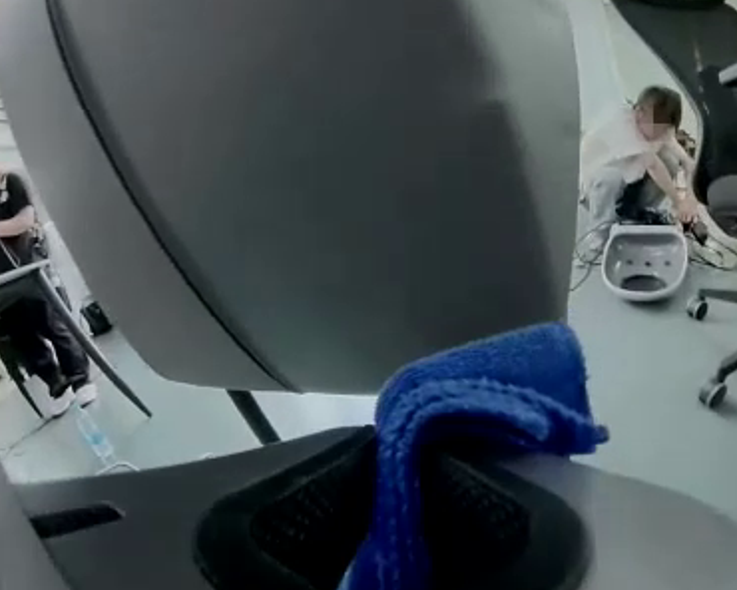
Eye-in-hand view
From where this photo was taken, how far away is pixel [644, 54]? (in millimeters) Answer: Its depth is about 1973 mm.
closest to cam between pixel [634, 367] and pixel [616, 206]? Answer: Pixel [634, 367] sits closer.
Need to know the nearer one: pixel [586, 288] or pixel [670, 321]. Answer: It looks like pixel [670, 321] is nearer.
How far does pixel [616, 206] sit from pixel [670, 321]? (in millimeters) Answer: 776 mm
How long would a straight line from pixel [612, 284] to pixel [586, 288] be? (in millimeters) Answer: 137 mm
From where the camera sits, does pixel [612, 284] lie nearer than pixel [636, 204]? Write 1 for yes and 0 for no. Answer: 1
